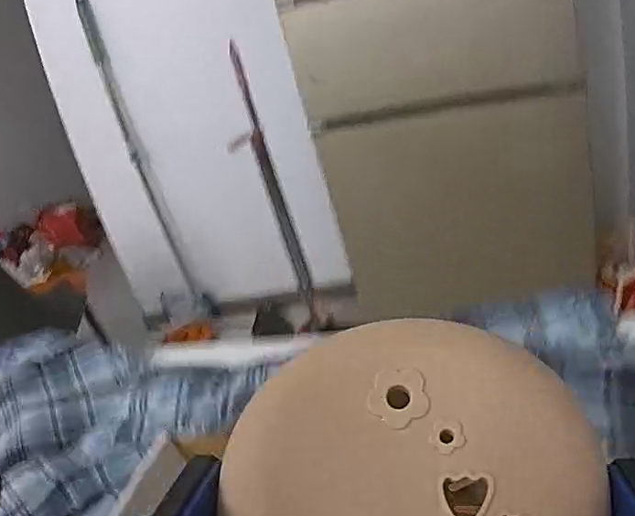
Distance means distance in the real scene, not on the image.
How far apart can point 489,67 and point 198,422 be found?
82.5 centimetres

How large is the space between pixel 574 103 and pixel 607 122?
1.973 ft

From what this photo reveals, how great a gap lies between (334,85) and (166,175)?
0.89 meters

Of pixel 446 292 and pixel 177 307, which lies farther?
pixel 177 307

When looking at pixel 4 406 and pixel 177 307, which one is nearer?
pixel 4 406

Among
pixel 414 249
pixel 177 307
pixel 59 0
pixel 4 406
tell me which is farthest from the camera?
pixel 177 307

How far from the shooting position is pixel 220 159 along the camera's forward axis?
168.8cm

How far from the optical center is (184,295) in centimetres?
197.0

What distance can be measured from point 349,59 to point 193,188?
2.944 feet

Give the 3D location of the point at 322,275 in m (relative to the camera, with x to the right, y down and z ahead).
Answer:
(0.016, 0.057, 1.818)

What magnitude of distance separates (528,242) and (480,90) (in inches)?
13.13

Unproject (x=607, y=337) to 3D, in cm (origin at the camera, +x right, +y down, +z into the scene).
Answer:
(18.9, 5.0, 33.1)

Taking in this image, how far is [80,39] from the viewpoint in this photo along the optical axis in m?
1.56

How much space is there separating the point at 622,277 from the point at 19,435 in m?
1.29

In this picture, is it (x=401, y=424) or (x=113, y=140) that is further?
(x=113, y=140)

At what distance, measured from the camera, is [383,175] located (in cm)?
108.4

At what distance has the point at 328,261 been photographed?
1787 mm

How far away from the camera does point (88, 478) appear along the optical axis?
0.34 meters

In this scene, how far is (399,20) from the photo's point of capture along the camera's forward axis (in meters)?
0.93

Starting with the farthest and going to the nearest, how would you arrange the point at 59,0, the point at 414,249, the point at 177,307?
the point at 177,307 > the point at 59,0 > the point at 414,249

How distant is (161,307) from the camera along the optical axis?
2.02 m

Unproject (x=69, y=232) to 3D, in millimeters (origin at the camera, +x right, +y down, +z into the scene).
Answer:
(-1327, -156, 2802)

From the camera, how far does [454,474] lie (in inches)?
3.79
